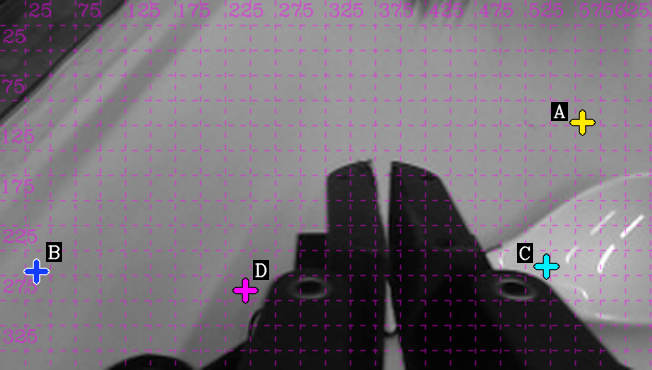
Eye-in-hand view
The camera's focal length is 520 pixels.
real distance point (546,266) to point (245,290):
80 mm
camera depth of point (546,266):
136 mm
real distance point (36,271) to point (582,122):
178 mm
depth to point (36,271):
134 mm
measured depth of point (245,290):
137 mm
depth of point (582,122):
181 mm
